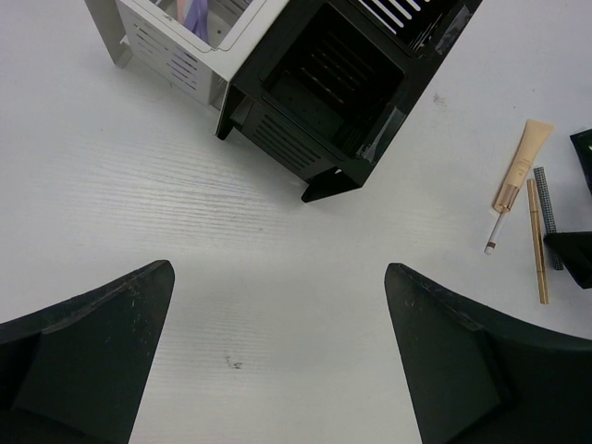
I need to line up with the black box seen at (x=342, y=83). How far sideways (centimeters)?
4.6 right
